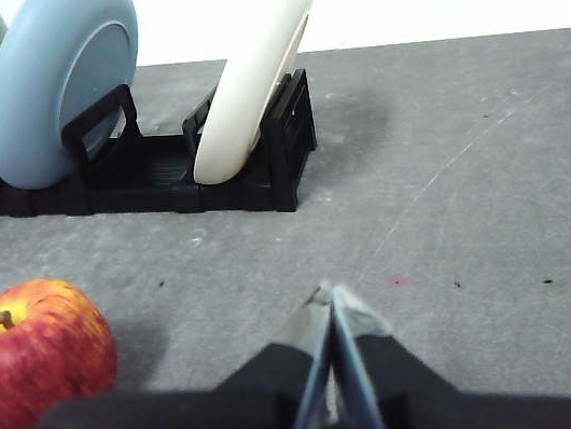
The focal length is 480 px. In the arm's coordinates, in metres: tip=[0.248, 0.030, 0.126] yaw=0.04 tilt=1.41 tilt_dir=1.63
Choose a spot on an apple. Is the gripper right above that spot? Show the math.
Apple: at (40, 351)
Spot straight below the gripper: below the image
Offset right in the image ≈ -0.130 m
Offset up in the image ≈ 0.046 m
Image right, in the arm's axes = (cos(yaw), sin(yaw)) = (cos(0.04), sin(0.04)) = (0.999, 0.040)
Image up, in the arm's axes = (-sin(yaw), cos(yaw)) = (-0.040, 0.999)
Move = offset right * image right + offset up * image up = -0.130 * (0.999, 0.040) + 0.046 * (-0.040, 0.999) = (-0.132, 0.041) m
Goal = tip + move = (0.248, 0.030) + (-0.132, 0.041) = (0.116, 0.071) m
Length of the move = sqrt((-0.132)^2 + 0.041^2) = 0.138 m
Lined up (within 0.02 m)? 0.138 >= 0.02, so no
